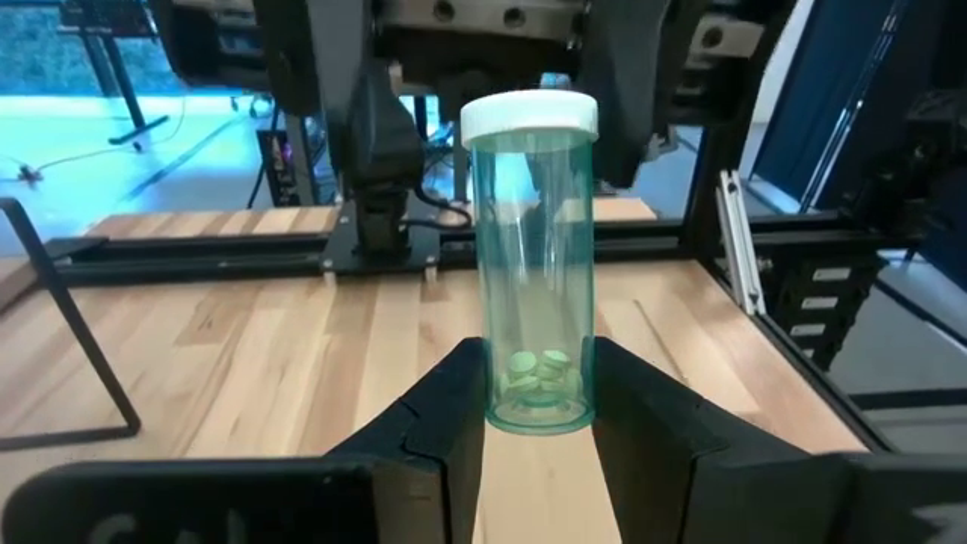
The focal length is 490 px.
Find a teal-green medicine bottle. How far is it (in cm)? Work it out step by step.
Position in the image: (532, 283)
Opposite edges: (529, 89), (529, 434)
Size in pixels = 434 - 89 = 345 px
Actual size ≈ 6.4 cm
Distance from the camera = focal length * actual size / size in pixels = 490 * 6.4 / 345 = 9.1 cm
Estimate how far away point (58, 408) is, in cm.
37.0
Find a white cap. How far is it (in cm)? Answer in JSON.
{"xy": [529, 115], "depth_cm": 8.7}
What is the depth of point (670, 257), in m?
0.567
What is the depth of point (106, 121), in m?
3.571
